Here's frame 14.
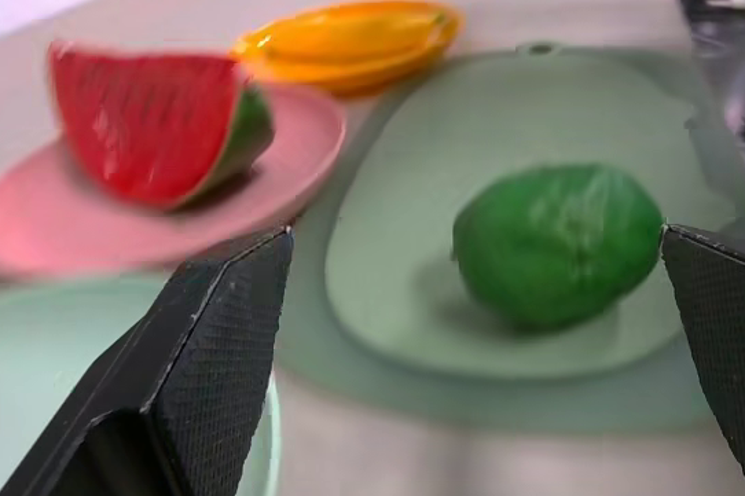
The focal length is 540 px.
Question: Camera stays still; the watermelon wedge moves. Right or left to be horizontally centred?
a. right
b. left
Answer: a.

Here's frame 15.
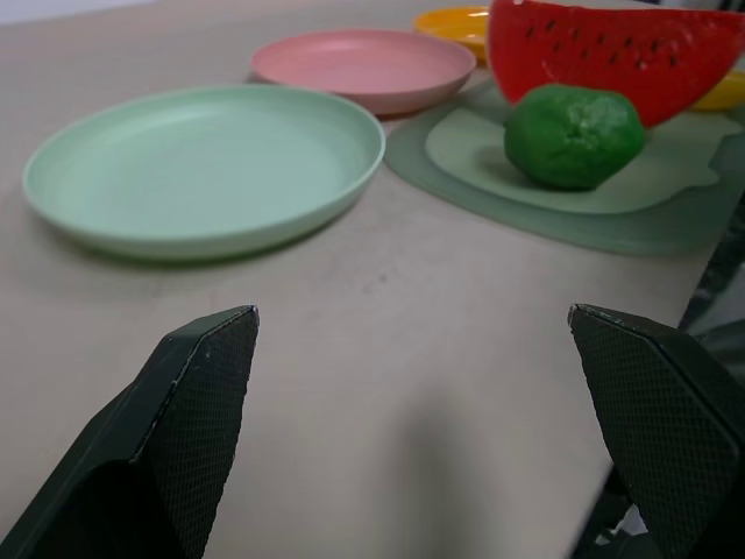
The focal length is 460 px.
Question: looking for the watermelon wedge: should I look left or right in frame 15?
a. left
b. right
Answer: b.

